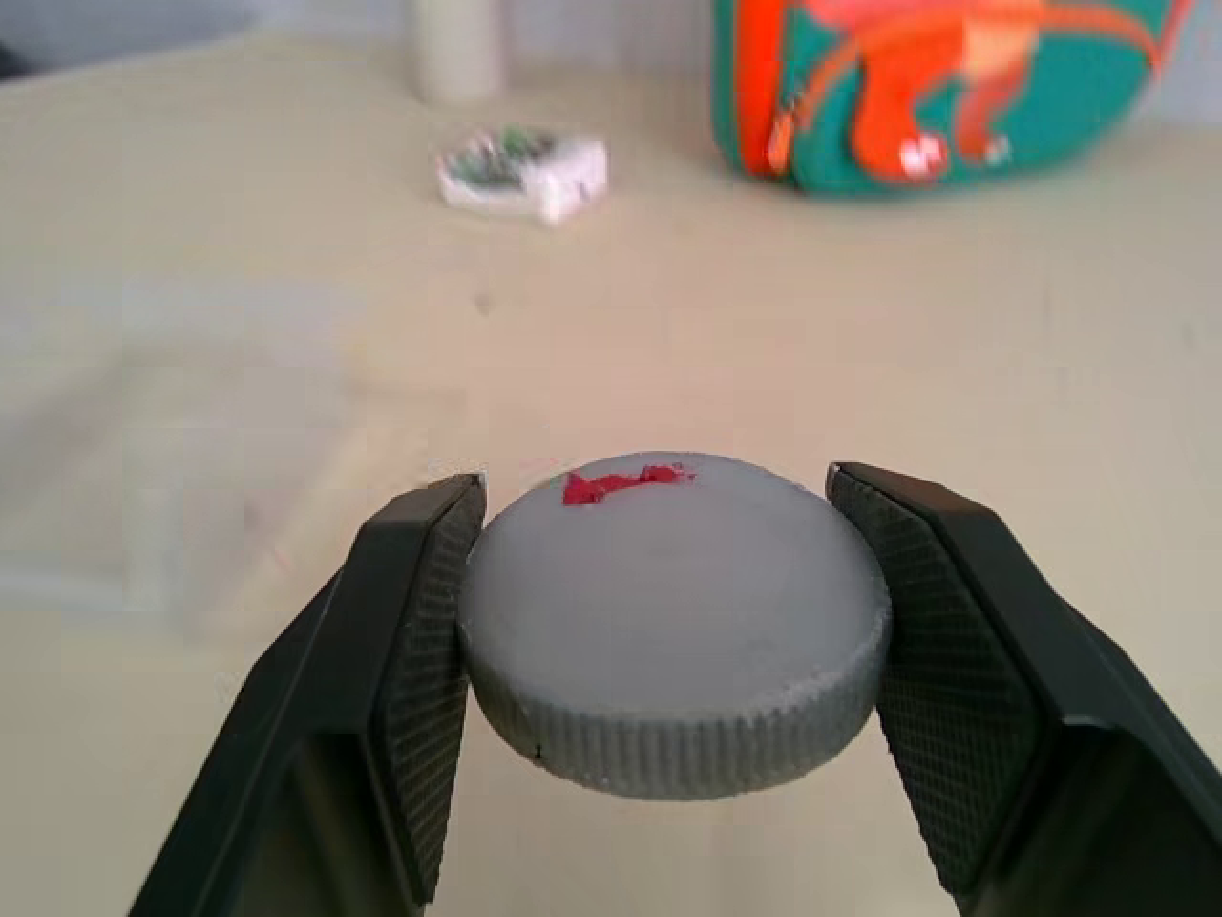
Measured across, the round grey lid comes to 4.4 centimeters.
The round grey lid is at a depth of 7.4 centimeters.
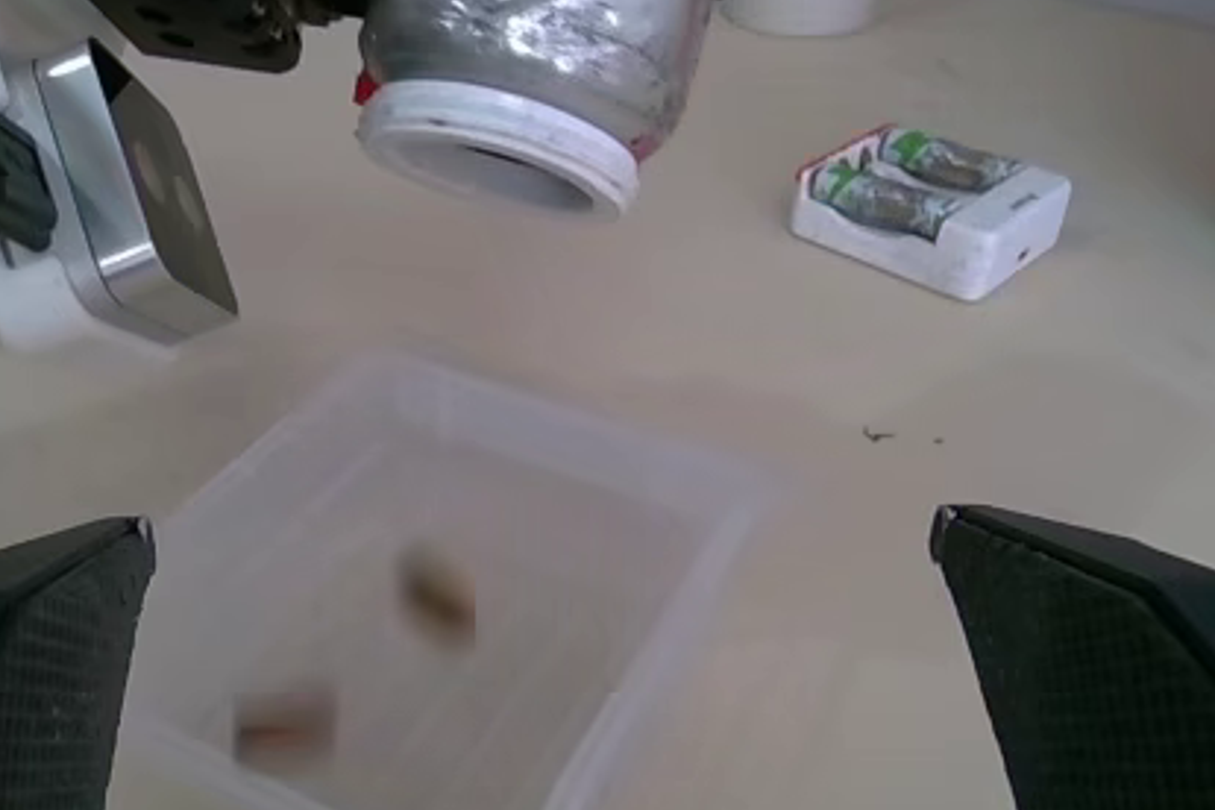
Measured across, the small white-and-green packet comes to 8.8 centimeters.
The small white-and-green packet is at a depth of 37.1 centimeters.
